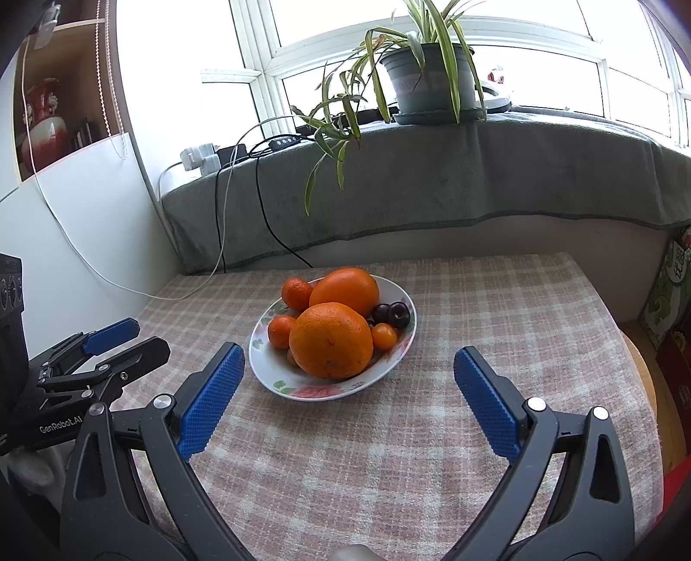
Q1. Distance of the mandarin at pixel x=296, y=294 from the lens in inches? No need to be exact. Reply in plain English.
A1. The camera is 12 inches from the mandarin at pixel x=296, y=294.

Q2. Out of the flowered plate at pixel x=277, y=384 and the spot at x=322, y=280, which one is the farther away? Reply in plain English.
A2. The spot at x=322, y=280 is farther.

Q3. What's the spatial distance between the tiny orange fruit at pixel x=385, y=337 and the flowered plate at pixel x=277, y=384 in inches? No need to be exact. Reply in plain English.
A3. ~4 inches

Q4. If I'm looking through this camera, how far away is the tiny orange fruit at pixel x=385, y=337 in inches? No need to be exact. Reply in plain English.
A4. Approximately 9 inches.

